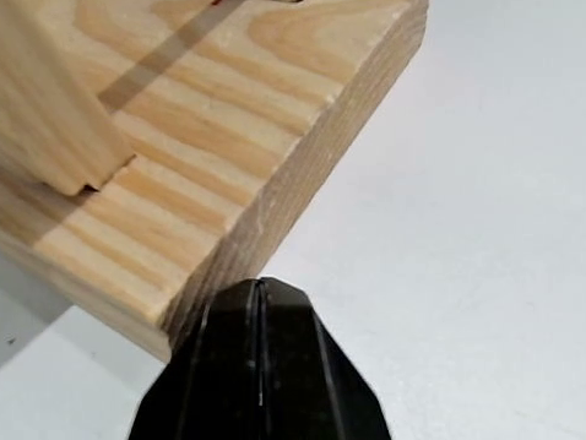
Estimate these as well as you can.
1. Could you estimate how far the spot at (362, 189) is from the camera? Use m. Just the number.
0.129
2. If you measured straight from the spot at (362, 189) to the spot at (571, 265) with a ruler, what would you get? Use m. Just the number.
0.061
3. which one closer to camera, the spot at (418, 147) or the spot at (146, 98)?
spot at (146, 98)
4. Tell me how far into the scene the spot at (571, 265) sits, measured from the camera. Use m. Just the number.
0.109
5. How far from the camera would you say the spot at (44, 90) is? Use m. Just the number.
0.065
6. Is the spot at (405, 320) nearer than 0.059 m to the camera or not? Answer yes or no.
no
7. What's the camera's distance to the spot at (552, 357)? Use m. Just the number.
0.094
